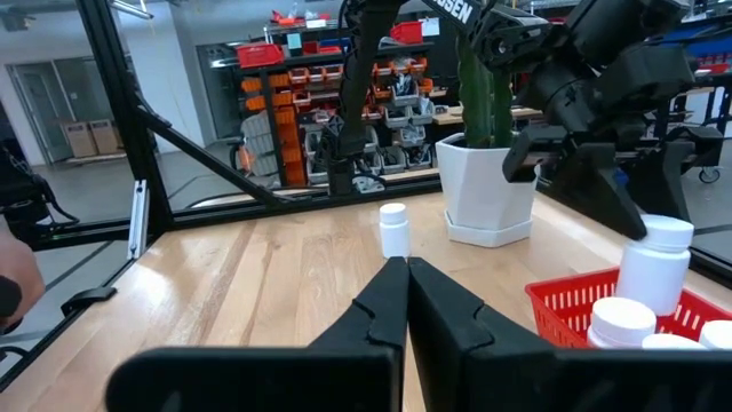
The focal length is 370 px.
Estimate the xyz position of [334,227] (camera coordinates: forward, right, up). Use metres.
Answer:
(0.649, -0.057, -0.034)

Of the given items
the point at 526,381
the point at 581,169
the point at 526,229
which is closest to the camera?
the point at 526,381

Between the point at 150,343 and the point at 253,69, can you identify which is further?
the point at 253,69

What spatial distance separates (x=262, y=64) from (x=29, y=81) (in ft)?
12.684

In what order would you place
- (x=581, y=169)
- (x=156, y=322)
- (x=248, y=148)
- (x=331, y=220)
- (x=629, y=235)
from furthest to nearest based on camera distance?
(x=248, y=148), (x=331, y=220), (x=156, y=322), (x=581, y=169), (x=629, y=235)

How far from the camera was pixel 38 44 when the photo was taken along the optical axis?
171.90 inches

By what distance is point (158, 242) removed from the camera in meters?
0.677

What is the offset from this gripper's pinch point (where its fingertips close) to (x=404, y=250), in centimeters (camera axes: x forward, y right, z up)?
(39.9, 4.1, -3.9)

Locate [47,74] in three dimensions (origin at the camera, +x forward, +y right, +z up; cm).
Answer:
(444.8, -387.4, 160.8)

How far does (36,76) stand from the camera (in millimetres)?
4434

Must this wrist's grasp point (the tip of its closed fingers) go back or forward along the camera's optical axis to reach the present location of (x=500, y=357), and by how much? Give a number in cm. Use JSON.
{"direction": "back", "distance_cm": 6.2}

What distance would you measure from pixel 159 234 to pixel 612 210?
727 mm

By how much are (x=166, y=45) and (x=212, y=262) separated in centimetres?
491.4

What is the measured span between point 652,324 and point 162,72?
534.9 centimetres

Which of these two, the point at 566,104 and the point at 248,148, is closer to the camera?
the point at 566,104

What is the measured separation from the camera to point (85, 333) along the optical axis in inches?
16.84

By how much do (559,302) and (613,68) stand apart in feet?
0.638

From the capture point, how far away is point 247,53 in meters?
2.547

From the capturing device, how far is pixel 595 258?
45.3cm

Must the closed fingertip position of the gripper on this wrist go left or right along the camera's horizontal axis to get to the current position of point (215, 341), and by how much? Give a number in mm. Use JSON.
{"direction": "left", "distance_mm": 169}

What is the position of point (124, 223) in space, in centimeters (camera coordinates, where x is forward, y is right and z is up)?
(74.0, -48.9, -3.2)

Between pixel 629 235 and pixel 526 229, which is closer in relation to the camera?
pixel 629 235

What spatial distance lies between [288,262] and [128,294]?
0.720ft

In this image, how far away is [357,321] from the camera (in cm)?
6.6

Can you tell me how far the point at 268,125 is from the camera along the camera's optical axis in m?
2.763

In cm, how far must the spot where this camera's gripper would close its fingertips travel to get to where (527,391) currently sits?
7.0

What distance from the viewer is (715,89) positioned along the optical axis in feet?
9.167
